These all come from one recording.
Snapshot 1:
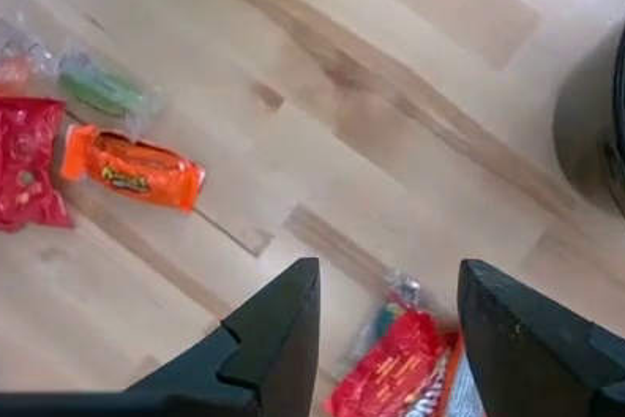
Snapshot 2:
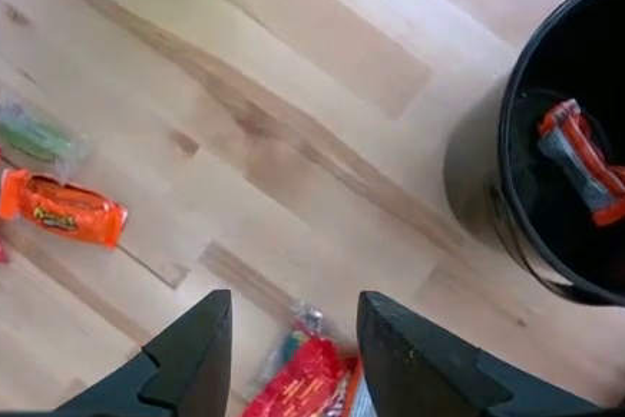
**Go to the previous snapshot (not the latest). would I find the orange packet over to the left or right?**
left

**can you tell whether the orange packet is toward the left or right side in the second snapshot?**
left

